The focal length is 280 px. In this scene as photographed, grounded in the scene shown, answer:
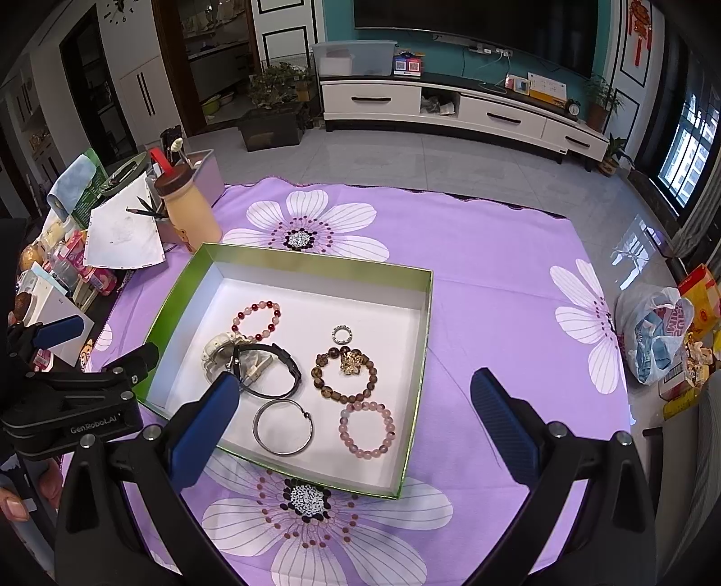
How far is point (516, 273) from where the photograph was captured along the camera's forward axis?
1.140ft

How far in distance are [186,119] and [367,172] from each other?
1936 millimetres

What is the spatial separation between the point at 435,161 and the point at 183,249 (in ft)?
4.463

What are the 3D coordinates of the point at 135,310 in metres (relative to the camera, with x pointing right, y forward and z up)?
(-0.350, 0.338, -0.027)

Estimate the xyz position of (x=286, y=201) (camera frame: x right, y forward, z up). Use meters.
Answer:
(-0.122, 0.454, 0.160)

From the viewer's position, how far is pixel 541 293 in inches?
12.83

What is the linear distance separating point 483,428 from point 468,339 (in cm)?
10.4

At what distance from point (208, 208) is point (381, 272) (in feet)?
0.961

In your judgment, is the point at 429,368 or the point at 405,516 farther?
the point at 429,368

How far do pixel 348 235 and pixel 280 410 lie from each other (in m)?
0.259

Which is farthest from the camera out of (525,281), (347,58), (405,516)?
(347,58)

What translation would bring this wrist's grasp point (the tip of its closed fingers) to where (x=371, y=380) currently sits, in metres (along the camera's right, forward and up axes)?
(0.015, 0.142, -0.051)

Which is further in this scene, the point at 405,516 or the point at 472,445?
the point at 472,445

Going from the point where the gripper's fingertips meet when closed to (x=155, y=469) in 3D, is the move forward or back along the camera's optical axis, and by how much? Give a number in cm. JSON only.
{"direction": "back", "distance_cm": 8.1}

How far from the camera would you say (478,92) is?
1194mm

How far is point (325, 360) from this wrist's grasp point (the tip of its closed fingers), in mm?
162

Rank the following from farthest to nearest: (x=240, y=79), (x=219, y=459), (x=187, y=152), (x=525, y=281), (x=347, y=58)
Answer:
(x=240, y=79) > (x=187, y=152) > (x=347, y=58) > (x=525, y=281) > (x=219, y=459)

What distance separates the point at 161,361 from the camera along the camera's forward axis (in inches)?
9.94

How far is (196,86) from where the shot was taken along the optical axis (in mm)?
1868

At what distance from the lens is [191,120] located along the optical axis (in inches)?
73.39

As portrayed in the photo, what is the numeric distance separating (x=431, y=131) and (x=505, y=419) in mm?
1848

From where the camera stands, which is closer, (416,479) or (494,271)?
(416,479)

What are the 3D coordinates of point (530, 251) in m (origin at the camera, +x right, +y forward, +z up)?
(0.274, 0.370, 0.066)

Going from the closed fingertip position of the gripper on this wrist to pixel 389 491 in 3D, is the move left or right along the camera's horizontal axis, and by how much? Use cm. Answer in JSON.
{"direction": "right", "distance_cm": 2.6}

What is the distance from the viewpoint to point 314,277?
12.21 inches

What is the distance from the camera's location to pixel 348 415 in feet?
0.831

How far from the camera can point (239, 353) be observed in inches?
9.88
